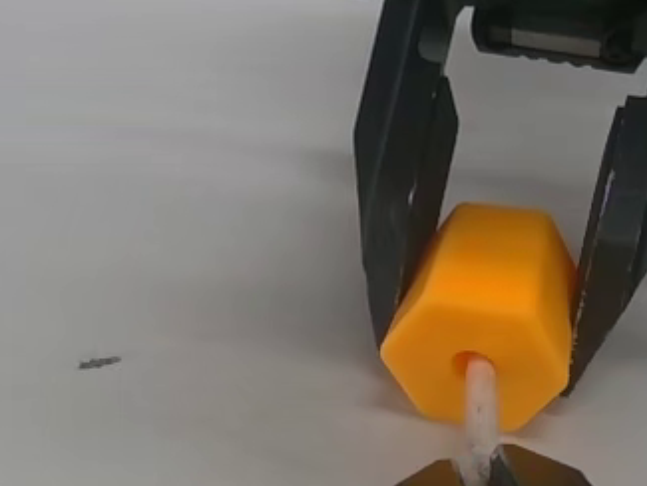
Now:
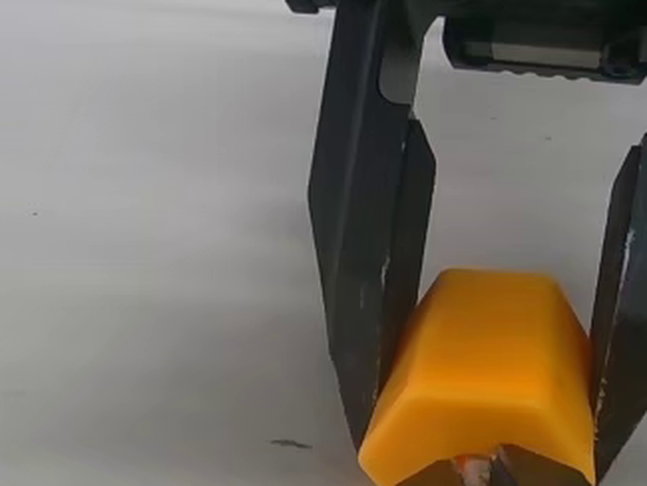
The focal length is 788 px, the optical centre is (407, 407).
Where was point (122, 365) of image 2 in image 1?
[203, 286]
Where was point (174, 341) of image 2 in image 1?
[246, 269]
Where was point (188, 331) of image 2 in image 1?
[257, 261]
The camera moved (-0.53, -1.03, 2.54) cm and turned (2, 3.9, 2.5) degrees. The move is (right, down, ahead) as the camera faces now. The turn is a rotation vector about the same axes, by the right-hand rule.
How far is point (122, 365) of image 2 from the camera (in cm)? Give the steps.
In image 1: (203, 286)
Lens distortion: small
Corrected for the turn = (203, 286) rotated by (-2, -3.9, -2.5) degrees = (141, 322)
Shift in y = 322 - 365 = -43 px
Pixels from centre = 322 - 407 = -85 px
Depth = (focal length * move down - pixels from centre * move ahead) / shift = (788 * (-1.03) - (-85) * 2.54) / (-43) = (-811.64 - (-215.9)) / (-43) = -595.74 / (-43) = 13.9 cm
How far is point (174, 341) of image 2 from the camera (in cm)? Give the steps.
In image 1: (246, 269)
Lens distortion: small
Corrected for the turn = (246, 269) rotated by (-2, -3.9, -2.5) degrees = (185, 304)
Shift in y = 304 - 341 = -37 px
Pixels from centre = 304 - 407 = -103 px
Depth = (focal length * move down - pixels from centre * move ahead) / shift = (788 * (-1.03) - (-103) * 2.54) / (-37) = (-811.64 - (-261.62)) / (-37) = -550.02 / (-37) = 14.9 cm
